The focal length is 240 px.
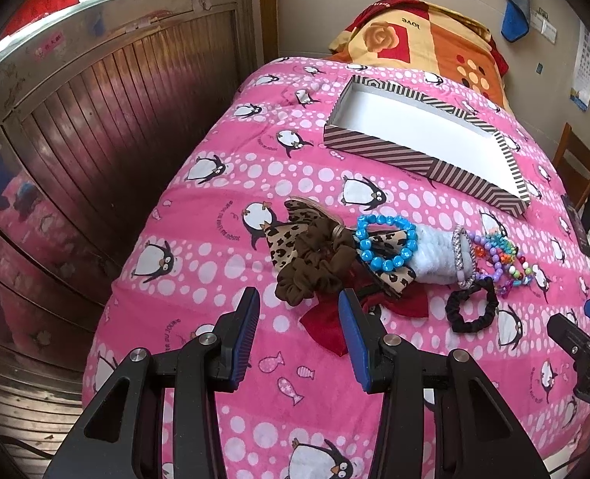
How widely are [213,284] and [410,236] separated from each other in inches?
6.71

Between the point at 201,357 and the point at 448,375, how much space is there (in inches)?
3.26

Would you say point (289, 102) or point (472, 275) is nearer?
point (472, 275)

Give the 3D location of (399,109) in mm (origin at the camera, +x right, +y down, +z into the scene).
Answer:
(195, -243, 368)

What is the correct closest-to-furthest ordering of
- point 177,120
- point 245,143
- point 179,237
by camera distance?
point 179,237, point 245,143, point 177,120

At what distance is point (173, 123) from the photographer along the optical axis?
1.305ft

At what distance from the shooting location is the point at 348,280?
18.1 cm

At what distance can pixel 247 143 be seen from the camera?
0.975ft

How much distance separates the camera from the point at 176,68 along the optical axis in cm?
33.3

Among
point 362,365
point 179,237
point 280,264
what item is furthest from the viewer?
point 179,237

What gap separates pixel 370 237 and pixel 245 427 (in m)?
0.180

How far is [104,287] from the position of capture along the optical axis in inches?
11.28

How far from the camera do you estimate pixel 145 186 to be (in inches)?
14.33

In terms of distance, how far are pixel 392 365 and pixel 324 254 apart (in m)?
0.124

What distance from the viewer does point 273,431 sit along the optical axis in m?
0.134

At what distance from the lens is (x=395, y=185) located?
26.3 centimetres

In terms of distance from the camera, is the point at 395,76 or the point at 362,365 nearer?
the point at 362,365

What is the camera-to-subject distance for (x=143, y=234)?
0.231 m

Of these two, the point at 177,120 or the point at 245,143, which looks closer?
the point at 245,143

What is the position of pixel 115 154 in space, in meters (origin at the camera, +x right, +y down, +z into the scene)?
(-0.273, -0.129, 0.271)

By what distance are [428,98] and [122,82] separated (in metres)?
0.534

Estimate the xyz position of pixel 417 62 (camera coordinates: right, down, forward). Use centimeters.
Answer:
(30.9, -44.9, 42.2)

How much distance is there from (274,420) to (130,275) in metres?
0.191
